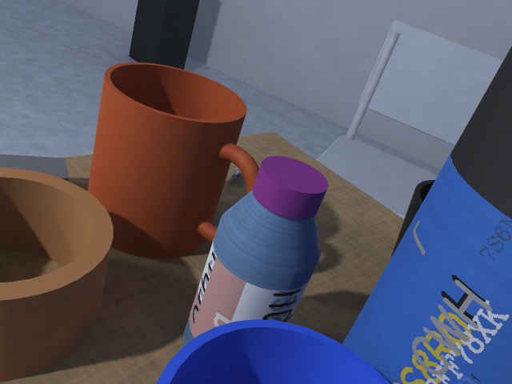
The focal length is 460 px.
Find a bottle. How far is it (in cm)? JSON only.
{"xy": [262, 250], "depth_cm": 19.0}
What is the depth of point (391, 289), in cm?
14.8
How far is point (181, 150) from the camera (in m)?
0.252
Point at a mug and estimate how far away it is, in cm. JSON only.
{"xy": [165, 157], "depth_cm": 25.2}
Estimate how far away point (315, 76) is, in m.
3.135
